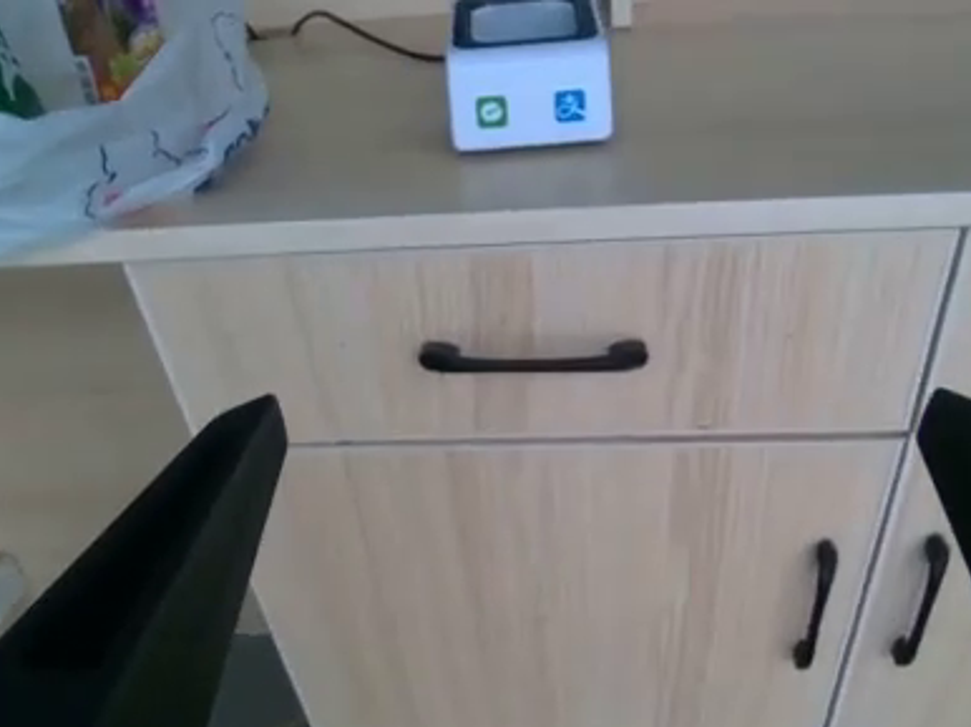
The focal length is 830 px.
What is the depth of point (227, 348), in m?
0.477
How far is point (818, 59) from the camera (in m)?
0.606
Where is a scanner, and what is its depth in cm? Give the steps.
Location: (529, 74)
Endpoints: (447, 77), (610, 68)
Span in the image = sqrt((610 - 447)**2 + (77 - 68)**2) = 163 px
Actual span ~ 9.1 cm
Depth = focal length * actual span / span in the image = 830 * 9.1 / 163 = 46.3 cm
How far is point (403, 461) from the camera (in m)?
0.529
